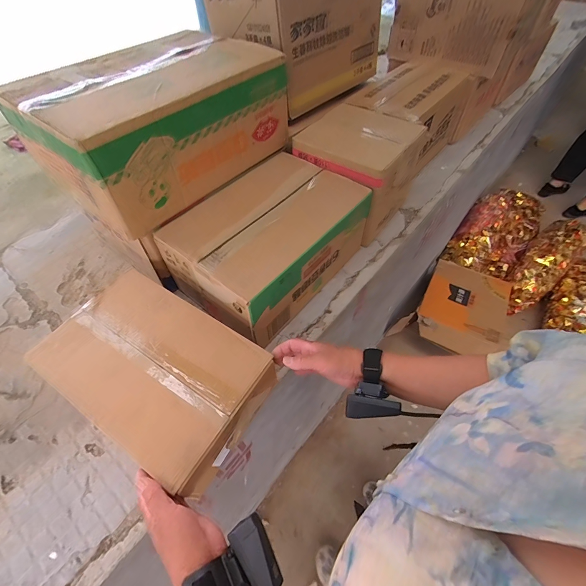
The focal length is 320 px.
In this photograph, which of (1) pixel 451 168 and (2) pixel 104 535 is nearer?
(2) pixel 104 535

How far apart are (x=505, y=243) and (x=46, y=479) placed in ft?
6.255

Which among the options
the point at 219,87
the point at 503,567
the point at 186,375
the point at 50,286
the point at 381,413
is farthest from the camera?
the point at 50,286

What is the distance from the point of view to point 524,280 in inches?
55.47

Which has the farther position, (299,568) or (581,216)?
(581,216)

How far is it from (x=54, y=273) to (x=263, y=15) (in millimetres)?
730

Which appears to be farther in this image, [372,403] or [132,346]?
[132,346]

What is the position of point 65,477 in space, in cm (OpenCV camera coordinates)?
(-35.4, 28.7, 49.2)

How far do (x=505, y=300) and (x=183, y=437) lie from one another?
1469 mm

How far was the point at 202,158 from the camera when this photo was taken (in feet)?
1.924

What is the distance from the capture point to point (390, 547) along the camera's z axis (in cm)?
21.9

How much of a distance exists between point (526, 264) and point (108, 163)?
1664 mm

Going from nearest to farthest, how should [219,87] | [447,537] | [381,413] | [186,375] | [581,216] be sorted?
[447,537] → [381,413] → [186,375] → [219,87] → [581,216]

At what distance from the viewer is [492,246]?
1.583m

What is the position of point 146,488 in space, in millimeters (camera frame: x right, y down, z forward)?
(-163, 217, 352)

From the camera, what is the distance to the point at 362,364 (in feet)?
1.444

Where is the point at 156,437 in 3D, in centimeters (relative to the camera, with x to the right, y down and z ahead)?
(-18.5, 19.6, 42.9)

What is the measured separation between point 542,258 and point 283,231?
4.750 ft

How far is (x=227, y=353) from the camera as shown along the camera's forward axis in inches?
19.50

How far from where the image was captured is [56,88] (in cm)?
52.8

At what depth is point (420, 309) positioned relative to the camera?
1.322m

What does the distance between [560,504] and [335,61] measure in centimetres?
93.7

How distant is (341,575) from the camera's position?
233 mm
